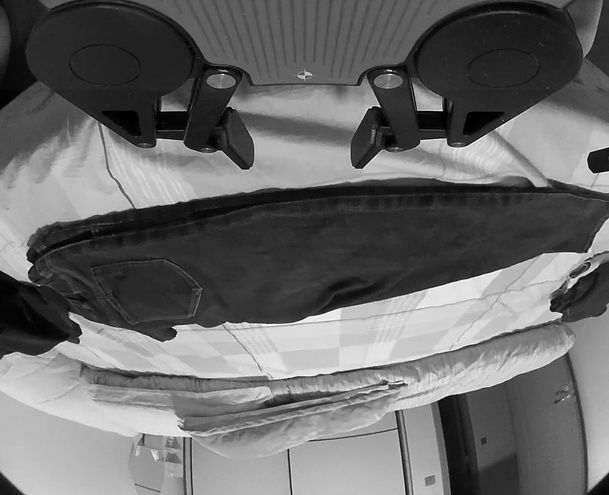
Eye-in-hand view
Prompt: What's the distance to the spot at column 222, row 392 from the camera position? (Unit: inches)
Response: 30.1 inches

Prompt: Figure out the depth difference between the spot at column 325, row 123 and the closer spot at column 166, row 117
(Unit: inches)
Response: 4.6 inches

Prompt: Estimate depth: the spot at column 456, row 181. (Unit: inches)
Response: 9.3 inches

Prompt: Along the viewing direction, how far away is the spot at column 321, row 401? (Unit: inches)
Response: 30.2 inches

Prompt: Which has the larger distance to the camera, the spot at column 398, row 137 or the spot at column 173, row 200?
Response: The spot at column 173, row 200

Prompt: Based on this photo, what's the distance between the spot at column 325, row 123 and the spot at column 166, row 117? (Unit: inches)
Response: 5.5 inches

